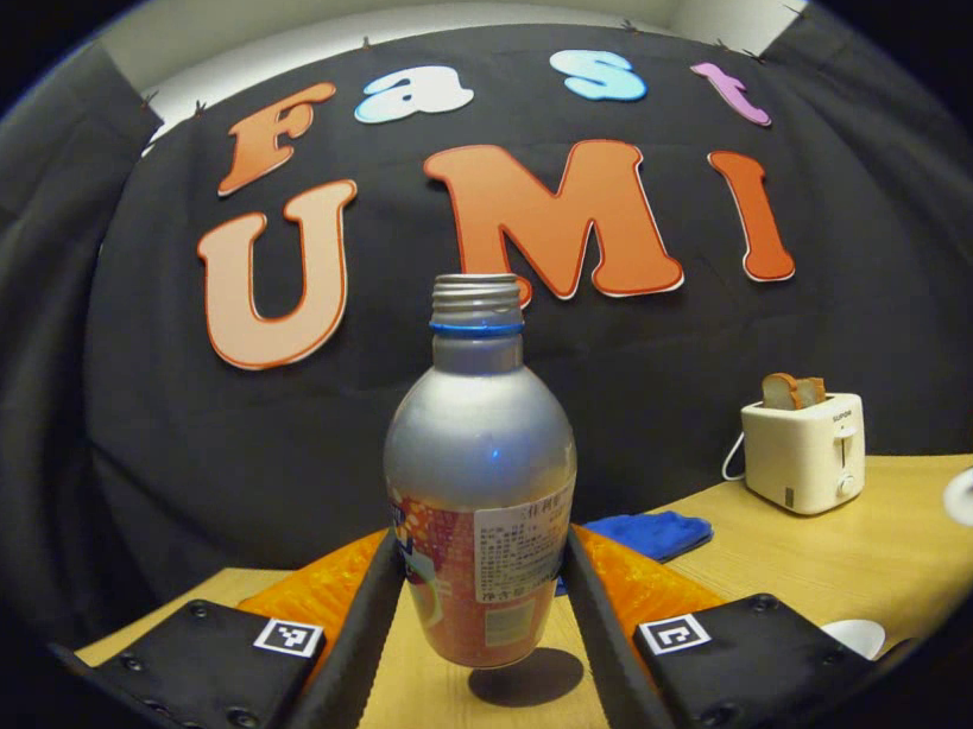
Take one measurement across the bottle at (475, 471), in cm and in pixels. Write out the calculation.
True size ≈ 5.6 cm
Endpoints: (385, 471), (575, 471)
Size in the image = 575 - 385 = 190 px
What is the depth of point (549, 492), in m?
0.101
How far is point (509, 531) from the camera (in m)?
0.098
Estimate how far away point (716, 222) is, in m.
0.531
